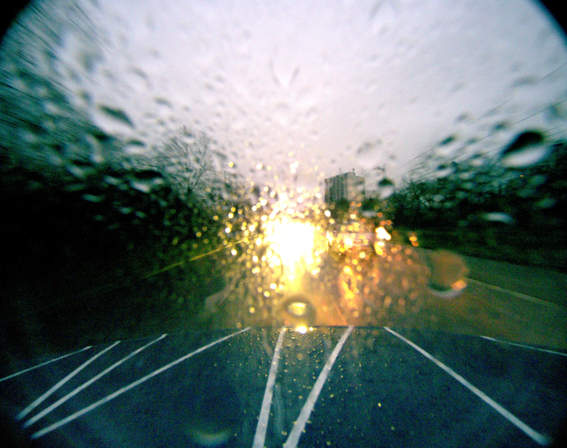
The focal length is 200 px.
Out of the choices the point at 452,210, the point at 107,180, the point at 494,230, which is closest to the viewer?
the point at 107,180

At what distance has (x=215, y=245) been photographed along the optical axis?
15032mm

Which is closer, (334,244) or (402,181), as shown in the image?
(334,244)

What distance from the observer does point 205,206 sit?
2672cm

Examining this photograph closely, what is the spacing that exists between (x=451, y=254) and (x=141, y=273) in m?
12.8

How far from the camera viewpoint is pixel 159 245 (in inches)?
469

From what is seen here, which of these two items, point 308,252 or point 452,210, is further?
point 452,210

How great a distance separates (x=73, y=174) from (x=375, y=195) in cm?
4390

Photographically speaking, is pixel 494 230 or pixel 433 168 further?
pixel 494 230

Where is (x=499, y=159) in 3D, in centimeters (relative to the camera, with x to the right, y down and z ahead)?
(3367, -1040, 3117)

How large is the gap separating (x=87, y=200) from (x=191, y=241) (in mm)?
6791

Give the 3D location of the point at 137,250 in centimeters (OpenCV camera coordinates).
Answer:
(-770, 126, 1043)

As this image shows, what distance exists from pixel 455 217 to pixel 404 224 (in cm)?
1198

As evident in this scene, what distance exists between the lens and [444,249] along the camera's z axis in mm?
10015

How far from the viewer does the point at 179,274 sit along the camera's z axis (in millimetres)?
7292

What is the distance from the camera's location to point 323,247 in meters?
13.0

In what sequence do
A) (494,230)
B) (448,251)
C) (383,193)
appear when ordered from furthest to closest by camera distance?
(383,193) → (494,230) → (448,251)

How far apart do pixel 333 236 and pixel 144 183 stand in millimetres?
14036

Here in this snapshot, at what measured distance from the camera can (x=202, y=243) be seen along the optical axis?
1690 centimetres

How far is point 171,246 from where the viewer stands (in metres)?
12.6

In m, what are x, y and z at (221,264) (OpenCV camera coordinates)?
(-2.71, 1.66, 8.61)

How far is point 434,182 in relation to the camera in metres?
11.2

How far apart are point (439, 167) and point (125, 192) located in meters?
19.5
